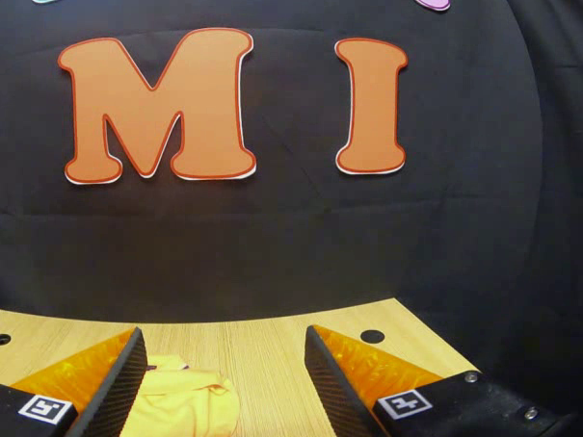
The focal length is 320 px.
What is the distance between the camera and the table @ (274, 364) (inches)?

The depth is 19.9 in.

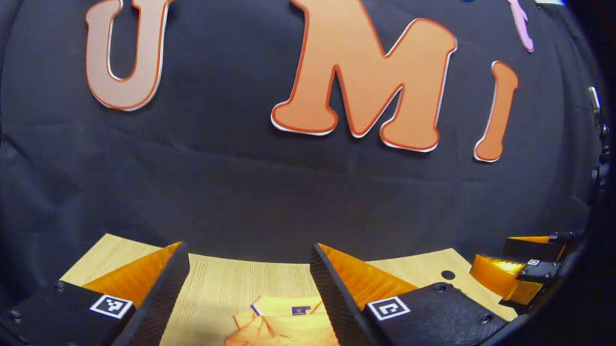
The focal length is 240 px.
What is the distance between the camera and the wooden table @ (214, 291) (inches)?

The depth is 16.8 in.

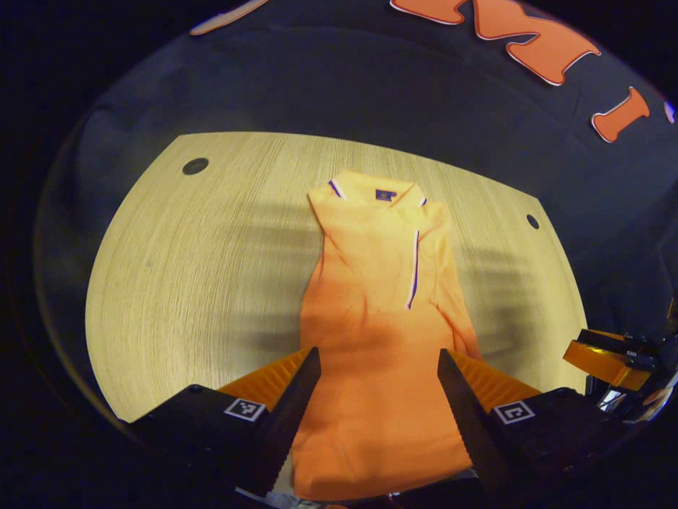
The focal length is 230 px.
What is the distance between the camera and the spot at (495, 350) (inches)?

The depth is 10.8 in.

